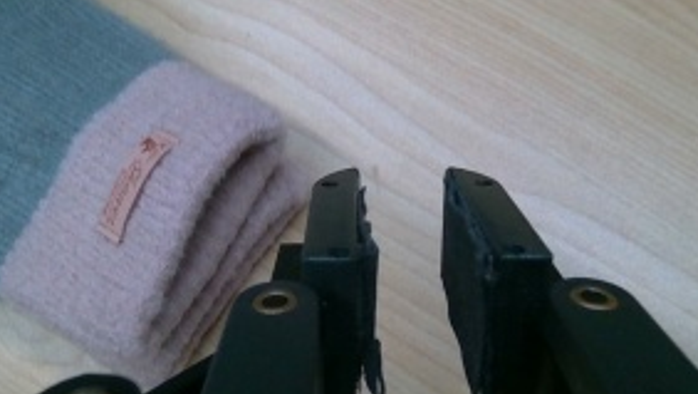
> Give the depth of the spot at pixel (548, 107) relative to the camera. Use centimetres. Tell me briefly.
Around 18.5 cm.
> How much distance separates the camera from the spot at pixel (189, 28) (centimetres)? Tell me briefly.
20.9 cm from the camera.
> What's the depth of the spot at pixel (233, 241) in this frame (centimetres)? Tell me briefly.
It's about 16.2 cm away.
